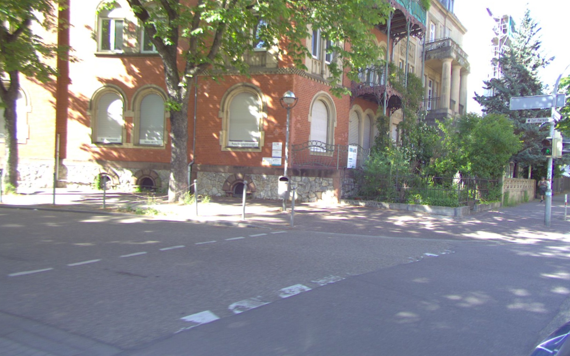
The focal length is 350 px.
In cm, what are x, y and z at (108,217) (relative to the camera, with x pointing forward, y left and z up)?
(886, 459, -98)

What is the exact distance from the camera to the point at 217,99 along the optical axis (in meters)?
14.9

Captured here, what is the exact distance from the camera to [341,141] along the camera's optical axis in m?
17.0

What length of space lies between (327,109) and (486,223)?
824cm

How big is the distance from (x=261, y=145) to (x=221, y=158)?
6.17ft

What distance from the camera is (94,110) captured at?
15710 mm

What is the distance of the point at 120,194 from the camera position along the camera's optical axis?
13082 millimetres

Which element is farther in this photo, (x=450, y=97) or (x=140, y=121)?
(x=450, y=97)

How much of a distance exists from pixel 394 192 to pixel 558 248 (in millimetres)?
6315

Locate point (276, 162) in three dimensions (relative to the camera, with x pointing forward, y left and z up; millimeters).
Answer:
(14449, 376, 607)

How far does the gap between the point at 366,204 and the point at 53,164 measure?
13876 millimetres

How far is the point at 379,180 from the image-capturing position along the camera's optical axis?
541 inches

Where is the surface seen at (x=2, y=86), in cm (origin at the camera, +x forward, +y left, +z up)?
(1221, 1032, 322)

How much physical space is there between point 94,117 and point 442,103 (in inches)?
825

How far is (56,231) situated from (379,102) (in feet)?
56.5

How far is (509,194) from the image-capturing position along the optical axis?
17.7 meters

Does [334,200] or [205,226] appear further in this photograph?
[334,200]

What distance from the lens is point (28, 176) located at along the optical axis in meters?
15.3

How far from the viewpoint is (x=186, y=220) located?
29.3 ft

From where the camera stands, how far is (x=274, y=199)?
45.7 feet

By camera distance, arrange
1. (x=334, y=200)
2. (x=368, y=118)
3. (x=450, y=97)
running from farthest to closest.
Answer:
(x=450, y=97) > (x=368, y=118) > (x=334, y=200)

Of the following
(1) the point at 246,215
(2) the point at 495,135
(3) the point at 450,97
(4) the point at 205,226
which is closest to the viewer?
(4) the point at 205,226

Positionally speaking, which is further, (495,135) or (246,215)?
(495,135)
